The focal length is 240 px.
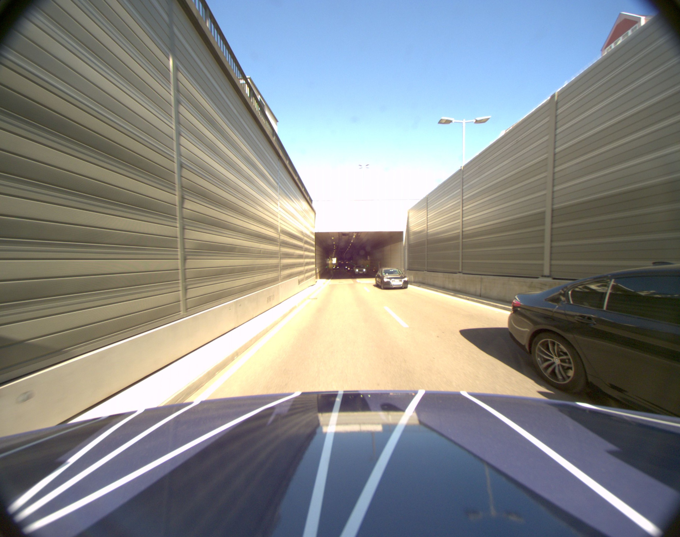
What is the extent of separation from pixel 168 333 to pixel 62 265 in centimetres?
170

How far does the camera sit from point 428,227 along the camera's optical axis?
1627cm

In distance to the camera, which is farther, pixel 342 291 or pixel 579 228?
pixel 342 291

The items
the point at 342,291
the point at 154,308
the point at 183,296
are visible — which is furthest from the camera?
the point at 342,291

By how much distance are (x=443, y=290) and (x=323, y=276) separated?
2249 cm

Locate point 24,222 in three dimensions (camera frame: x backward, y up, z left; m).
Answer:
(-2.00, 0.41, 2.66)

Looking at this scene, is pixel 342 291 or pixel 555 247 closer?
pixel 555 247

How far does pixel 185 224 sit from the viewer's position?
402 cm

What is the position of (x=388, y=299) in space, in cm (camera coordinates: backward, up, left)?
(-1161, -138, -230)

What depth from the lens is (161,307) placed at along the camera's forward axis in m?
3.50

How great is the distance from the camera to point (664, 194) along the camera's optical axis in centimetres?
423

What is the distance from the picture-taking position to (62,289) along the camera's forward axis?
2259mm

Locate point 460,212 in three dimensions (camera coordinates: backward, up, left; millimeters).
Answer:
(-11692, 2874, -5837)

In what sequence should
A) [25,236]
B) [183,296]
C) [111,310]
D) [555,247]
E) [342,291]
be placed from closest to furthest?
[25,236] → [111,310] → [183,296] → [555,247] → [342,291]

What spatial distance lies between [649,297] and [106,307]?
216 inches

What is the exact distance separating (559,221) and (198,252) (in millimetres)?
8582

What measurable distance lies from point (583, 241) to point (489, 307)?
370 cm

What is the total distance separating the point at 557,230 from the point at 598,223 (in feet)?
3.51

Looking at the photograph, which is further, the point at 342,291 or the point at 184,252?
the point at 342,291

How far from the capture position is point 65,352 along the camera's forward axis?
89.3 inches

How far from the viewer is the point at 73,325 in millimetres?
2354

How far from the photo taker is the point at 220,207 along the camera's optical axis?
517cm

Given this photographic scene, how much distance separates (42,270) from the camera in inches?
83.2
